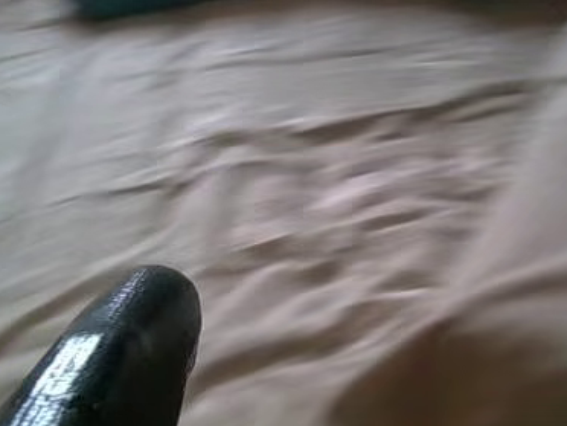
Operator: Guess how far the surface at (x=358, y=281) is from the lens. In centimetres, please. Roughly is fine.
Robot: 47 centimetres
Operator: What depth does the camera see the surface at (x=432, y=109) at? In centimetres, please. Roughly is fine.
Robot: 69 centimetres
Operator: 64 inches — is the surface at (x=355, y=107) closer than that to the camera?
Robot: yes
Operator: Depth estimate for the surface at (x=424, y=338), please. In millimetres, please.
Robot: 305 millimetres
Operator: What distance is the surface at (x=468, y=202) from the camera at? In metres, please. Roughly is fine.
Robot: 0.54 metres
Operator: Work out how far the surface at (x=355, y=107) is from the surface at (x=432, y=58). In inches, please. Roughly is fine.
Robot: 6 inches
